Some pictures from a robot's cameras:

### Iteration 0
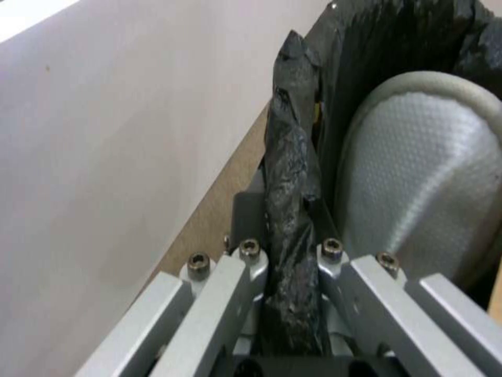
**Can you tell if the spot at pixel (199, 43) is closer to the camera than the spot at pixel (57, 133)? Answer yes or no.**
no

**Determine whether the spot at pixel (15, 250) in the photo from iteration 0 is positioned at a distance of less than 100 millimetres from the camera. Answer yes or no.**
no


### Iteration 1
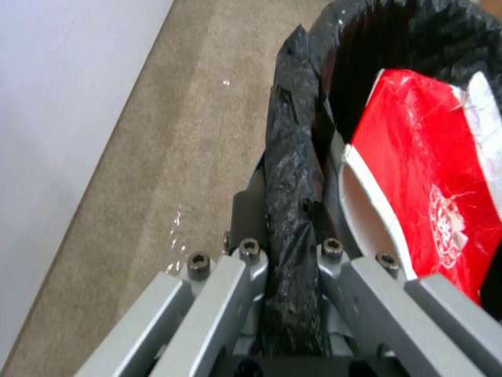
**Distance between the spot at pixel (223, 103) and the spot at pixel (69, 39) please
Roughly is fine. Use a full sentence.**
The distance of the spot at pixel (223, 103) from the spot at pixel (69, 39) is about 370 millimetres.

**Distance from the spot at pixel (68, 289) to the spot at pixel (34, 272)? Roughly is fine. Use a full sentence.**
The segment joining the spot at pixel (34, 272) and the spot at pixel (68, 289) has a length of 61 millimetres.

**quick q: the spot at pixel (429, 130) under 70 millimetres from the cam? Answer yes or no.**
no

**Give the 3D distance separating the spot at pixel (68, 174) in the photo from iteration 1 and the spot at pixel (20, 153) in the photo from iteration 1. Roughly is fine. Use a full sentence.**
The actual distance between the spot at pixel (68, 174) in the photo from iteration 1 and the spot at pixel (20, 153) in the photo from iteration 1 is close to 113 millimetres.


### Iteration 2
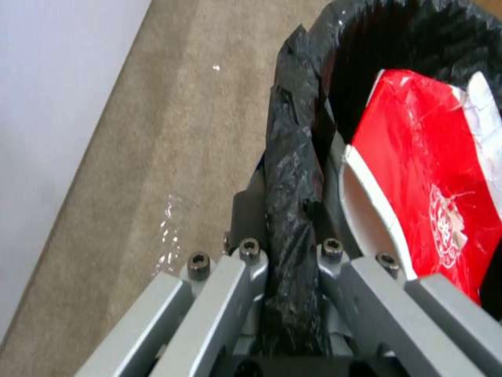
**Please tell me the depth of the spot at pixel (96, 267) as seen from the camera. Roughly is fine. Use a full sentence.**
The spot at pixel (96, 267) has a depth from the camera of 487 millimetres.

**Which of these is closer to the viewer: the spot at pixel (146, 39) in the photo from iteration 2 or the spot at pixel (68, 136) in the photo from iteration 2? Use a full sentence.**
When the spot at pixel (146, 39) in the photo from iteration 2 and the spot at pixel (68, 136) in the photo from iteration 2 are compared by distance to the camera, the closer is the spot at pixel (68, 136) in the photo from iteration 2.


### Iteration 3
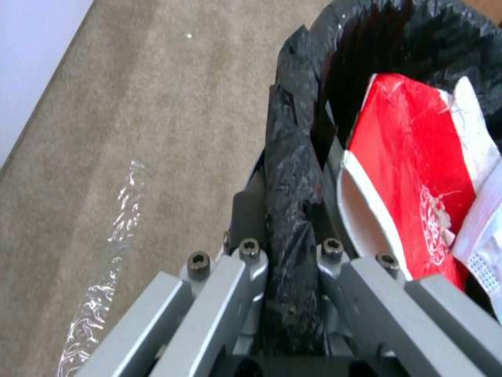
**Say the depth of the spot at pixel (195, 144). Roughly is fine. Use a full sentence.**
In this image, the depth of the spot at pixel (195, 144) is roughly 591 millimetres.

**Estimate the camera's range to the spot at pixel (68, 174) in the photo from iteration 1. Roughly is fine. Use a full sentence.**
The camera is separated from the spot at pixel (68, 174) in the photo from iteration 1 by 483 millimetres.

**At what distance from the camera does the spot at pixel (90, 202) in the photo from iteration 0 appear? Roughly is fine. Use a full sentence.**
Looking through the camera, the spot at pixel (90, 202) in the photo from iteration 0 is about 280 millimetres away.

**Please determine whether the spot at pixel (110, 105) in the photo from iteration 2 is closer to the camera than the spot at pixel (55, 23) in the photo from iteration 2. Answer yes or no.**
no

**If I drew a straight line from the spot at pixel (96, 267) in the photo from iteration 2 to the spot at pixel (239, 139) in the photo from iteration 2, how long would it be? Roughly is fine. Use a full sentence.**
As the crow flies, the spot at pixel (96, 267) in the photo from iteration 2 to the spot at pixel (239, 139) in the photo from iteration 2 is 370 millimetres.

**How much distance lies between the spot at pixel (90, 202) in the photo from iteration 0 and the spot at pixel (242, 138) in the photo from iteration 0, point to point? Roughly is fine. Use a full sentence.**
The spot at pixel (242, 138) in the photo from iteration 0 lies at a distance from the spot at pixel (90, 202) in the photo from iteration 0 of about 447 millimetres.

